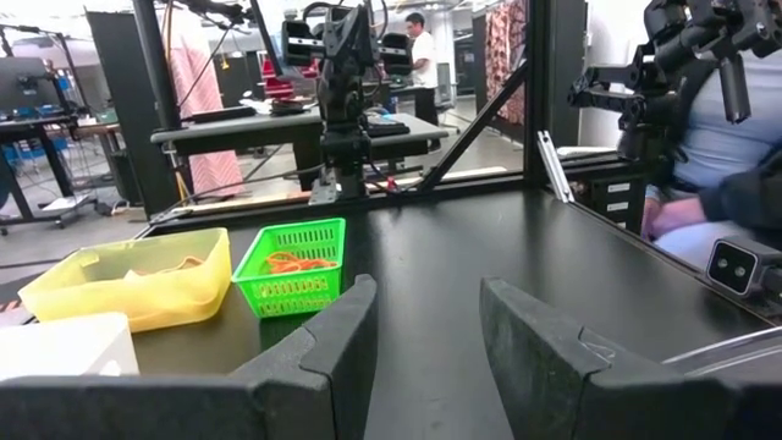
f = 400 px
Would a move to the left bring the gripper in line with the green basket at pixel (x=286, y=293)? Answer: Yes
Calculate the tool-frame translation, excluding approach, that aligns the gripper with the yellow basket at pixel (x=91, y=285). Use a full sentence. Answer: Aligning the claw with the yellow basket at pixel (x=91, y=285) in the gripper's frame takes 31.9 centimetres left and 13.9 centimetres down.
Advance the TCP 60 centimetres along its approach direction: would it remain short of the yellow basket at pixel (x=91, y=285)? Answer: No
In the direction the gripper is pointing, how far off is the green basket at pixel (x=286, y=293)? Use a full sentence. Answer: Counting only the direction the gripper points, the green basket at pixel (x=286, y=293) is ahead of the jaw tips by 26.5 centimetres.
